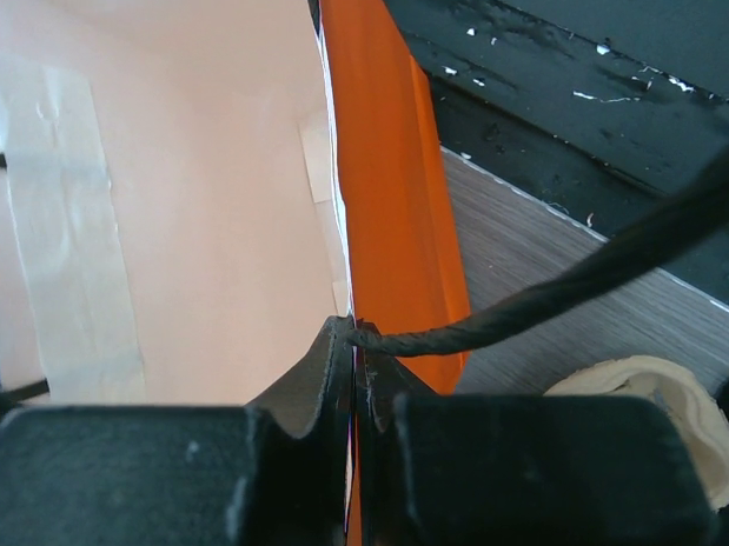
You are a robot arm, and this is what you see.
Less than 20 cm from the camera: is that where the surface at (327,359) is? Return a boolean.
True
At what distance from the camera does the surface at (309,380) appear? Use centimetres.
It's 9.4 cm away.
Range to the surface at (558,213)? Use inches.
Looks like 12.8 in.
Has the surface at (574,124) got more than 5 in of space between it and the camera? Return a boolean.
True
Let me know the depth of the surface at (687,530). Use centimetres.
It's 2.9 cm away.
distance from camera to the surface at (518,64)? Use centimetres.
Approximately 31.3 cm.
